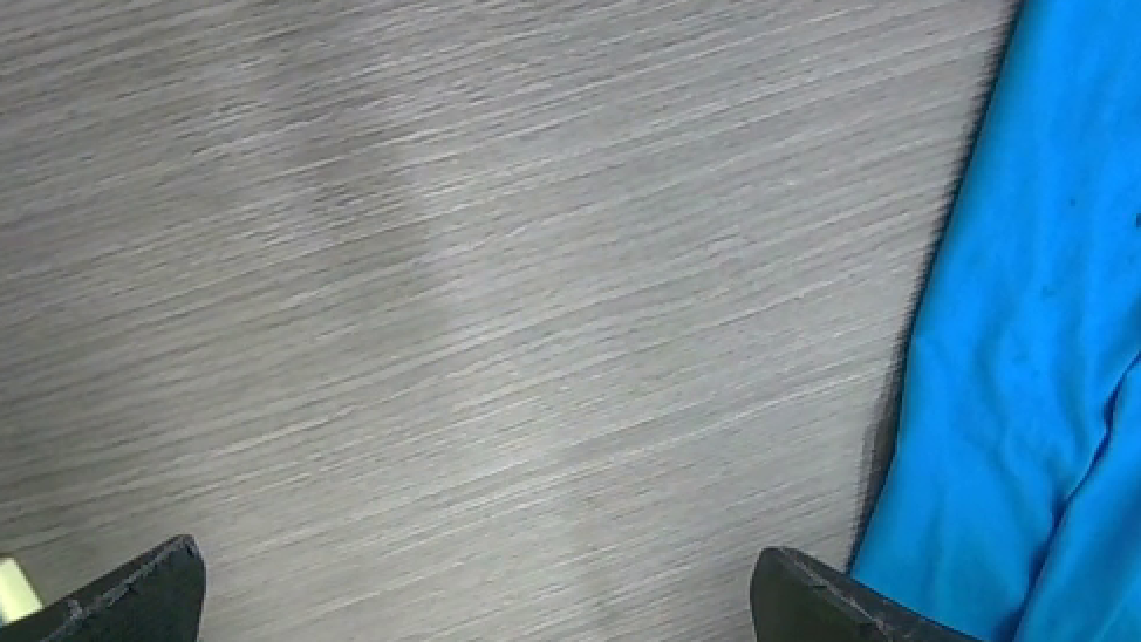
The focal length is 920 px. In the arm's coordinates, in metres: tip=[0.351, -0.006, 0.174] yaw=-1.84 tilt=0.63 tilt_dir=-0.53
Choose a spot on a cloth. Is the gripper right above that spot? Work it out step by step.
Cloth: at (1069, 486)
Going straight down, the gripper lands at: (401, 368)
Gap right in the image ≈ 0.259 m
Gap up in the image ≈ -0.055 m
Image right, in the arm's axes = (cos(yaw), sin(yaw)) = (cos(-1.84), sin(-1.84)) = (-0.266, -0.964)
Image up, in the arm's axes = (-sin(yaw), cos(yaw)) = (0.964, -0.266)
Move = gap right × image right + gap up × image up = 0.259 × (-0.266, -0.964) + (-0.055) × (0.964, -0.266) = (-0.122, -0.235) m
New position = tip + move = (0.351, -0.006) + (-0.122, -0.235) = (0.229, -0.241) m
Distance to move = √((-0.122)² + (-0.235)²) = 0.265 m
Lined up (within 0.02 m)? 0.265 ≥ 0.02, so no
